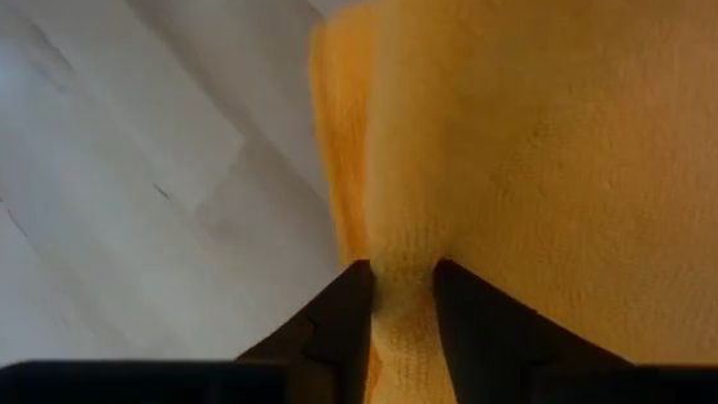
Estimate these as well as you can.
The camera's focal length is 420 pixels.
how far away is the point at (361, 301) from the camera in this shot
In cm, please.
8.0cm.
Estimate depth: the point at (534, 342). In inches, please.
2.5in.
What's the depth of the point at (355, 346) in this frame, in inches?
2.8in.
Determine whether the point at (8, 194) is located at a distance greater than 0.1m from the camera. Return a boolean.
True
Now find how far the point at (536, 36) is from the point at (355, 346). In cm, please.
9.2cm.
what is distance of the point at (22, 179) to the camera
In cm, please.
22.4cm.
